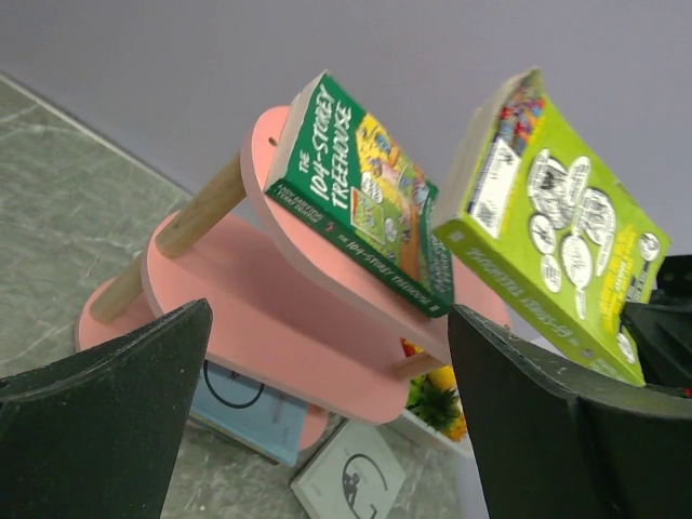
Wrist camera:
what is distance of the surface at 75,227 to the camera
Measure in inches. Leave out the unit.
22.0
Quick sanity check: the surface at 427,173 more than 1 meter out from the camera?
No.
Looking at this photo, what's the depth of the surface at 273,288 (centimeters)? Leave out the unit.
49.7
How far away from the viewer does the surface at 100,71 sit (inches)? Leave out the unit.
23.1
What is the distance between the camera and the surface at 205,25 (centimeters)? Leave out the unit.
53.7
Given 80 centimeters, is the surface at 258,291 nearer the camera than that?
Yes.
